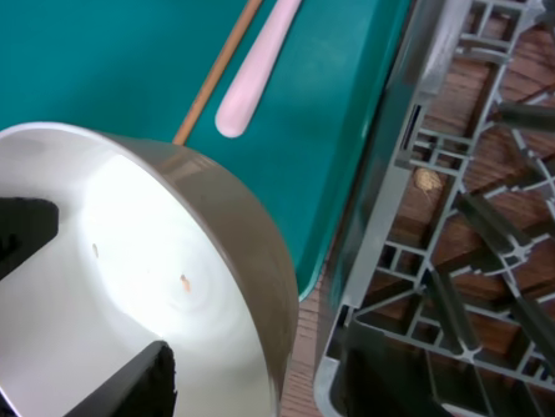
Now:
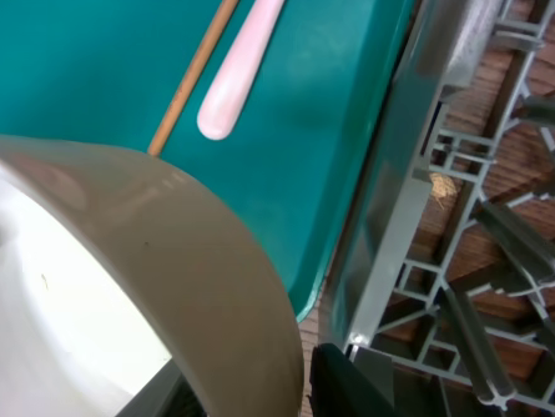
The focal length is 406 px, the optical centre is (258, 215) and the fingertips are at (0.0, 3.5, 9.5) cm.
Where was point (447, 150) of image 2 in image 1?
[431, 148]
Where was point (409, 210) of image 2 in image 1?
[391, 194]
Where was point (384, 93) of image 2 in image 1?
[378, 98]
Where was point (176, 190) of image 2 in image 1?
[209, 168]
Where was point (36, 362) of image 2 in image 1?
[88, 313]
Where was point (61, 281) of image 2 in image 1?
[111, 244]
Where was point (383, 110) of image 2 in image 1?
[377, 113]
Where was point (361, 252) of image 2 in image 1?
[354, 236]
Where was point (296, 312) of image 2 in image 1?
[299, 291]
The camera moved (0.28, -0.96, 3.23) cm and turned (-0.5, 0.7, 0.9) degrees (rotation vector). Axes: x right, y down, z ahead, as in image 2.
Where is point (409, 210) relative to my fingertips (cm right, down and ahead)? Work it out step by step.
Match in image 1: (391, 194)
Lens distortion: small
Without the rotation = (391, 194) rotated by (0.5, -0.7, -0.9) degrees = (385, 188)
Disparity in x = 385 − 409 = -24 px
Pixels from centre = 385 − 258 = 127 px
Depth = (focal length × move right − pixels from centre × move ahead) ÷ disparity = (406 × 0.28 − 127 × 3.23) ÷ (-24) = (113.68 − 410.21) ÷ (-24) = -296.53 ÷ (-24) = 12.4 cm
Right of the camera = (x − centre x) × depth ÷ focal length = (409 − 258) × 12.4 ÷ 406 = 4.6 cm
Down from the camera = (y − centre y) × depth ÷ focal length = (210 − 215) × 12.4 ÷ 406 = -0.2 cm
Offset = (right, down, depth) − fingertips = (4.6, -0.2, 12.4) − (0.0, 3.5, 9.5) = (4.6, -3.7, 2.9) cm
Between the fingers? no
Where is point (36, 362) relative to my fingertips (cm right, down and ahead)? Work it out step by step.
Match in image 1: (88, 313)
Lens distortion: small
Without the rotation = (88, 313) rotated by (0.5, -0.7, -0.9) degrees = (84, 312)
Disparity in y = 312 − 362 = -50 px
Pixels from centre = 312 − 215 = 97 px
Depth = (focal length × move down − pixels from centre × move ahead) ÷ disparity = (406 × (-0.96) − 97 × 3.23) ÷ (-50) = (-389.76 − 313.31) ÷ (-50) = -703.07 ÷ (-50) = 14.1 cm
Right of the camera = (x − centre x) × depth ÷ focal length = (36 − 258) × 14.1 ÷ 406 = -7.7 cm
Down from the camera = (y − centre y) × depth ÷ focal length = (362 − 215) × 14.1 ÷ 406 = 5.1 cm
Offset = (right, down, depth) − fingertips = (-7.7, 5.1, 14.1) − (0.0, 3.5, 9.5) = (-7.7, 1.6, 4.6) cm
Between the fingers? no
